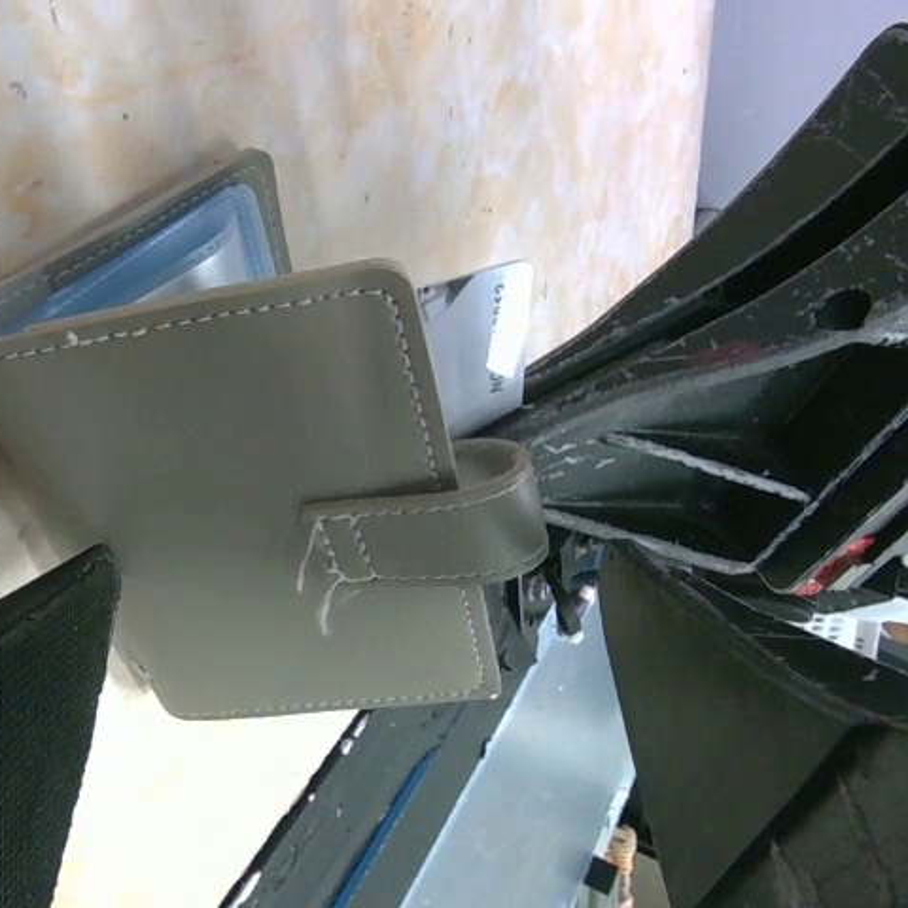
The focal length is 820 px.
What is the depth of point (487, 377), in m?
0.148
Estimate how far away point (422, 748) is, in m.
0.347
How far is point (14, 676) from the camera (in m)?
0.102
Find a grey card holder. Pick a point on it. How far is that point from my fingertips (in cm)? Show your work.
Where the fingertips would meet: at (363, 560), depth: about 14.9 cm
Grey card holder: at (201, 388), depth: about 12.2 cm
Ahead = object depth - fingertip depth = 12.2 - 14.9 = -2.7 cm
Right of the fingertips: about -2.4 cm
Down from the fingertips: about -2.9 cm
Straight-line distance = sqrt(ahead^2 + right^2 + down^2) = sqrt((-2.7)^2 + (-2.4)^2 + (-2.9)^2) = 4.6 cm
